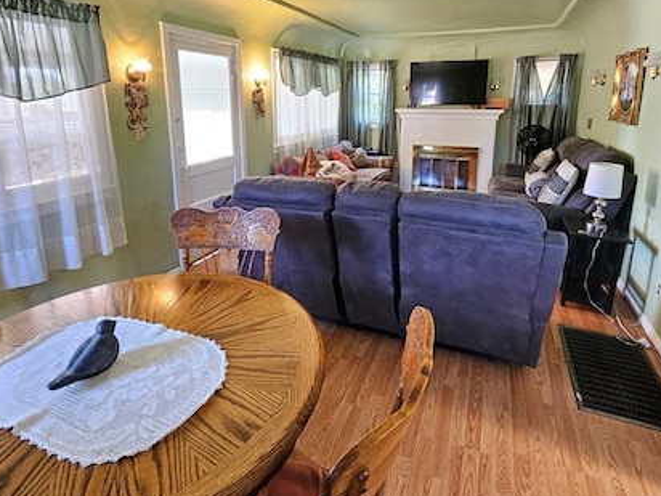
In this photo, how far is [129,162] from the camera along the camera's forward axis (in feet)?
11.1

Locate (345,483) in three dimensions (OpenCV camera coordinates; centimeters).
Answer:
(2, 35, 69)

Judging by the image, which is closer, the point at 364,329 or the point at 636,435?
the point at 636,435

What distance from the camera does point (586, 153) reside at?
165 inches

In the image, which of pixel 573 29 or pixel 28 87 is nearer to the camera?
pixel 28 87

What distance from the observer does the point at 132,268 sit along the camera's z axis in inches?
138

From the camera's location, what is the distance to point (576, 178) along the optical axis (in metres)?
3.80

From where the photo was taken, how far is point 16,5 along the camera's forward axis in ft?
7.74

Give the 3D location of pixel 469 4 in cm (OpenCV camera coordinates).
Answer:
(144, -253, 475)

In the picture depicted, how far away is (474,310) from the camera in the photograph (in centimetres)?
239

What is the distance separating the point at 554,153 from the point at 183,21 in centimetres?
408

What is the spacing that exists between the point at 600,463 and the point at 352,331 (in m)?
1.47

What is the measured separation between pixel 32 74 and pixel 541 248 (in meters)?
2.74

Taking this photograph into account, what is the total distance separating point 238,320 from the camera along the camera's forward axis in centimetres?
142

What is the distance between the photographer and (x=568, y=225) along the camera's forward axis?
3.27 m

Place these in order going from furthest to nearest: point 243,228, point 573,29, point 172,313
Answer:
point 573,29 > point 243,228 > point 172,313

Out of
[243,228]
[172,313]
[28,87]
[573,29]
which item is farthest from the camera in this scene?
[573,29]

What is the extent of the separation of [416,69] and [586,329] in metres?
5.06

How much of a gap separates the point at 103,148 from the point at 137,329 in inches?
82.1

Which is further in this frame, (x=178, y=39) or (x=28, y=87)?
(x=178, y=39)

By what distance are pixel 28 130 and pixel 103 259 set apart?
988 mm

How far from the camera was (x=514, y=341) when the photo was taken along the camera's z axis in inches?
93.8

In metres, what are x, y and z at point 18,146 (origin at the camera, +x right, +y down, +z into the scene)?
(-1.67, -0.54, 2.47)
